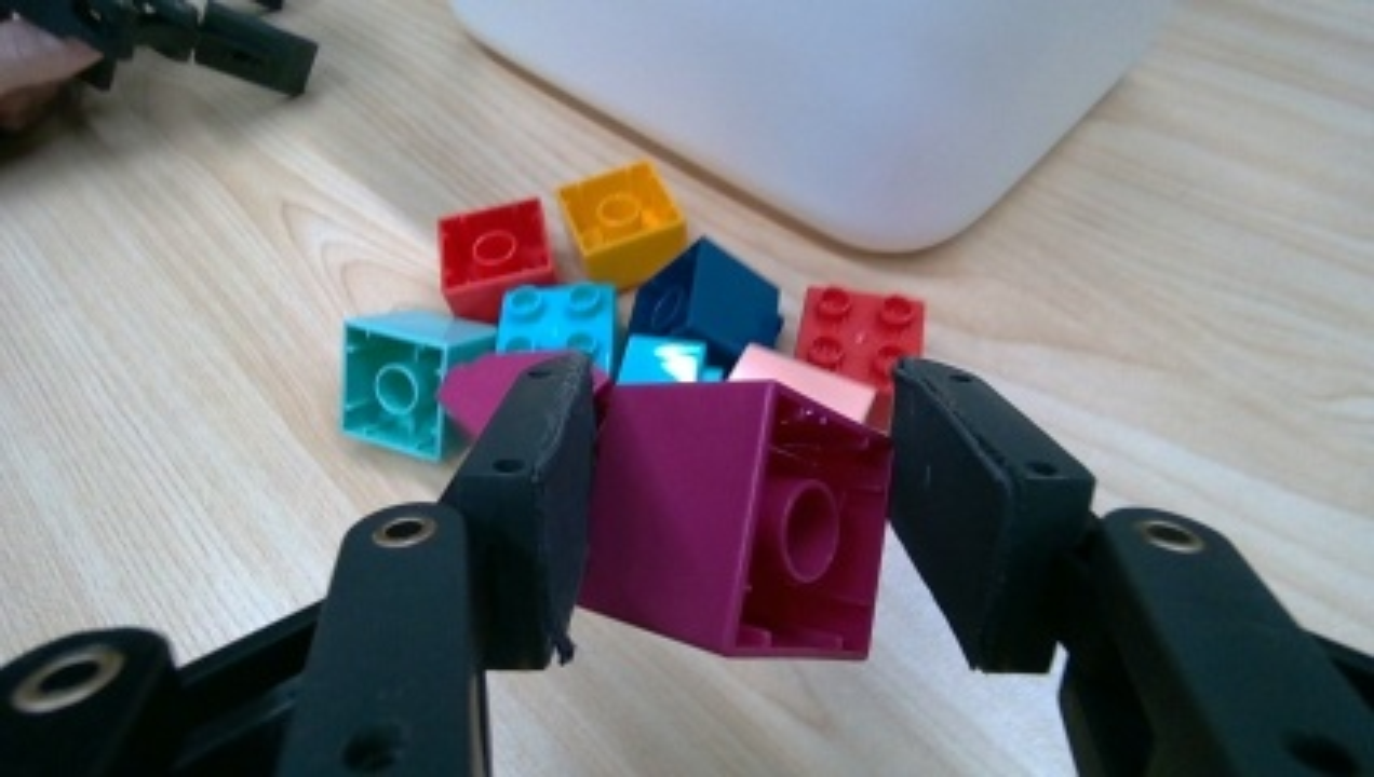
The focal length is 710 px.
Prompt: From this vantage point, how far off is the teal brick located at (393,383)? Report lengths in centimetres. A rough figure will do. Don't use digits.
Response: nineteen centimetres

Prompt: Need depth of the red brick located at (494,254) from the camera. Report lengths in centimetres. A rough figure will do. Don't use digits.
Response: twenty-one centimetres

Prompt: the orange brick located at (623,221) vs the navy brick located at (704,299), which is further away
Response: the orange brick

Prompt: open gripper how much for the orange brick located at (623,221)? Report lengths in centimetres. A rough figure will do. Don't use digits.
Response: three centimetres

